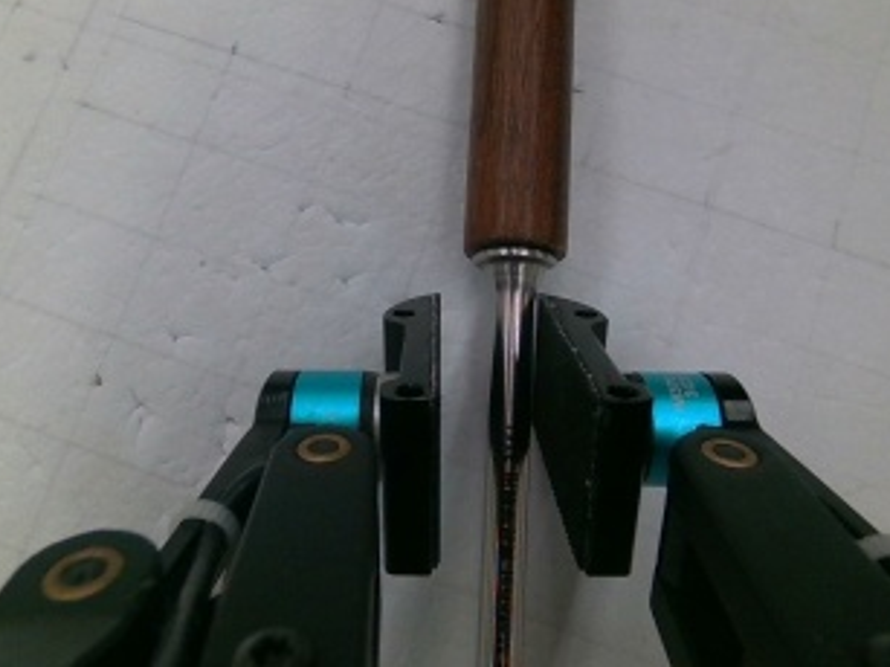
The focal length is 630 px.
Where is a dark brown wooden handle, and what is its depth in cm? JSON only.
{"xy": [526, 10], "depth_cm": 10.8}
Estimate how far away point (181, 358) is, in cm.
11.2
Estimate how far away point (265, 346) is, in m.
0.113
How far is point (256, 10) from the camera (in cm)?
12.3
